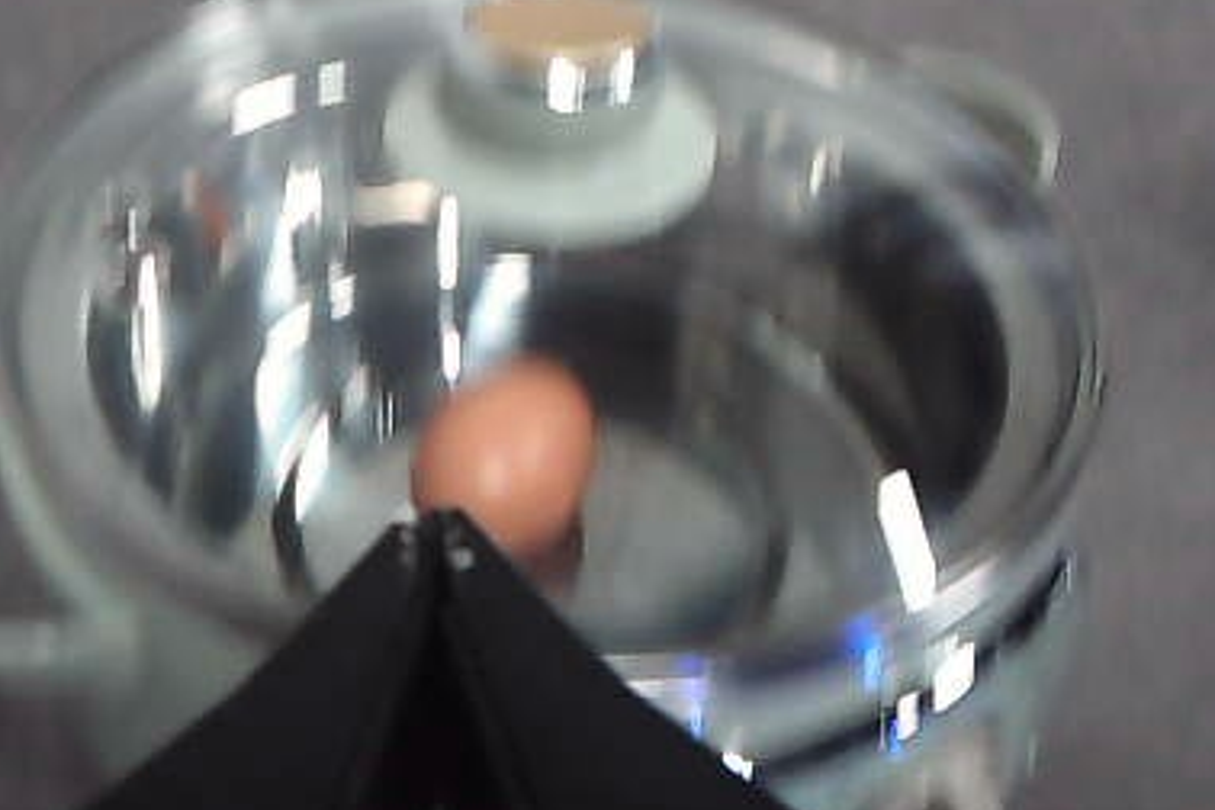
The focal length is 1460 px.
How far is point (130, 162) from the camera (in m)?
0.346
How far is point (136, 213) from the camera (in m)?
0.339
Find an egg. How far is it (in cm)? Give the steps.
Pixel: (506, 454)
Edge pixels: (439, 412), (586, 484)
Size in the image = √((586 − 439)² + (484 − 412)²) = 164 px
True size ≈ 4.1 cm
Depth = focal length × true size ÷ size in the image = 1460 × 4.1 ÷ 164 = 36.5 cm
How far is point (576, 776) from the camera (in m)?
0.084
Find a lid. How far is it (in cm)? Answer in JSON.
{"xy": [355, 191], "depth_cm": 38.0}
